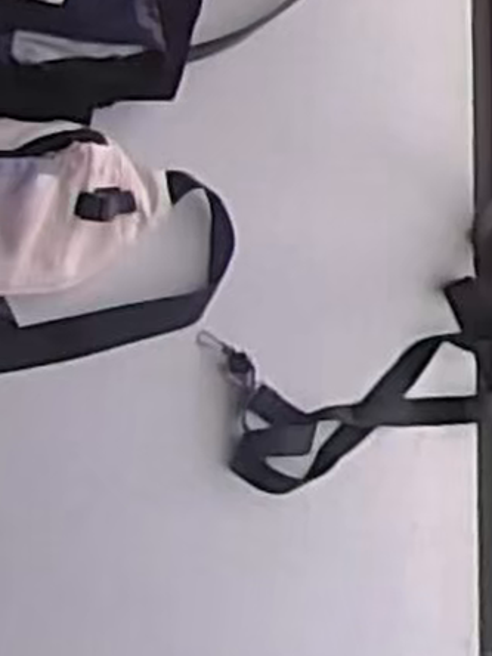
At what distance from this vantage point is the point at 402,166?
3.508 ft

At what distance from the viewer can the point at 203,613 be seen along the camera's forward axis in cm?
97.3

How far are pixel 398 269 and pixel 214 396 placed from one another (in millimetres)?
204

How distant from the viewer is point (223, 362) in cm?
99.2

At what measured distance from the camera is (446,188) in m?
1.055

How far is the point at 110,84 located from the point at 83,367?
0.248m

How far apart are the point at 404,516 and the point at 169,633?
0.216 metres

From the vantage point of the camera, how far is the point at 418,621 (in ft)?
3.247

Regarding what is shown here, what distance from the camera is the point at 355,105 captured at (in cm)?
108.9

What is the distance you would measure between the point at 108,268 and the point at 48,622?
11.46 inches

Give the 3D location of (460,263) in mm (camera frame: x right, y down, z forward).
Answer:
(192, -59, 1033)

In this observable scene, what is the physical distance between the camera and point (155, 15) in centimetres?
99.7

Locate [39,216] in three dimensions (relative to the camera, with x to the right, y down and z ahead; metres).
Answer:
(-0.175, -0.094, 0.957)

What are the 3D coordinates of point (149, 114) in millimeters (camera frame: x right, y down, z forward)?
(-93, -206, 1091)

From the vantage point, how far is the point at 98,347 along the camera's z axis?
0.991m

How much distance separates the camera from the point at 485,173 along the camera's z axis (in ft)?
3.277

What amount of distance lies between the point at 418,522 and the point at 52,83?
490 mm

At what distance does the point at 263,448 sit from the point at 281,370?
8.4 centimetres
